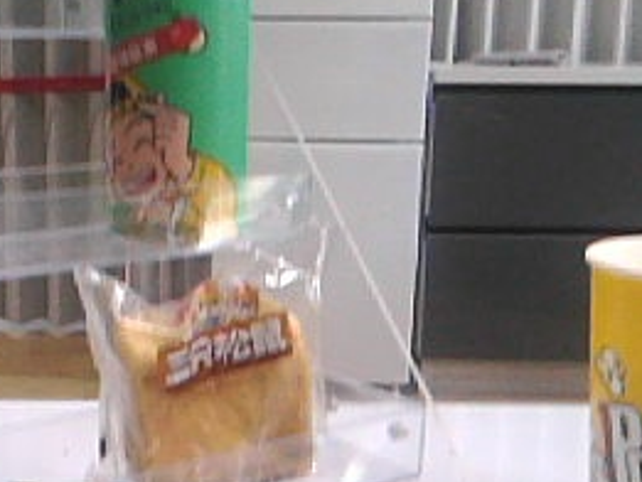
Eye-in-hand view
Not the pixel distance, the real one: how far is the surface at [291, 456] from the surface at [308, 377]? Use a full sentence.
The direct distance between the surface at [291, 456] and the surface at [308, 377] works out to 33 millimeters.
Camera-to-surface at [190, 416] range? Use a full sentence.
The surface at [190, 416] sits 456 millimeters from the camera.
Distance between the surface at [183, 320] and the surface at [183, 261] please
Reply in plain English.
Straight-line distance, the surface at [183, 320] to the surface at [183, 261]: 115 millimeters.
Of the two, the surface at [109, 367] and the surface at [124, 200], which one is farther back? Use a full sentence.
Of the surface at [109, 367] and the surface at [124, 200], the one farther from the camera is the surface at [124, 200].
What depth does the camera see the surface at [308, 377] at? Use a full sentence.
The z-distance from the camera to the surface at [308, 377] is 485 millimeters.
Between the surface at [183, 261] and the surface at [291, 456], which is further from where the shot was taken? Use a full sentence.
As for the surface at [291, 456] and the surface at [183, 261], the farther away is the surface at [183, 261].
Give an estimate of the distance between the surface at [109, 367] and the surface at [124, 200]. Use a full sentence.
A straight line from the surface at [109, 367] to the surface at [124, 200] would be 98 millimeters long.
